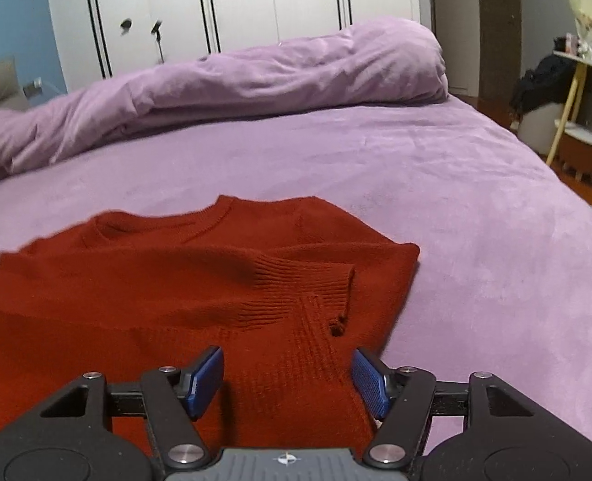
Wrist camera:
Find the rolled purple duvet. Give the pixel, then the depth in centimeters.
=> (237, 82), 67.7 centimeters
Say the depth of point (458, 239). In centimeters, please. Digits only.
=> 26.8
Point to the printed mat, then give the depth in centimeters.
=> not in frame
